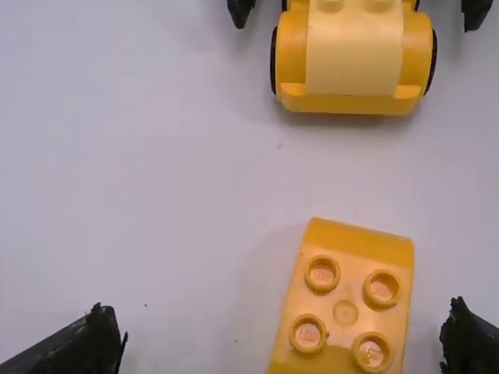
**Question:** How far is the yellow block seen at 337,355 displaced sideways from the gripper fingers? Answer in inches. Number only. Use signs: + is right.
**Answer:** +0.6

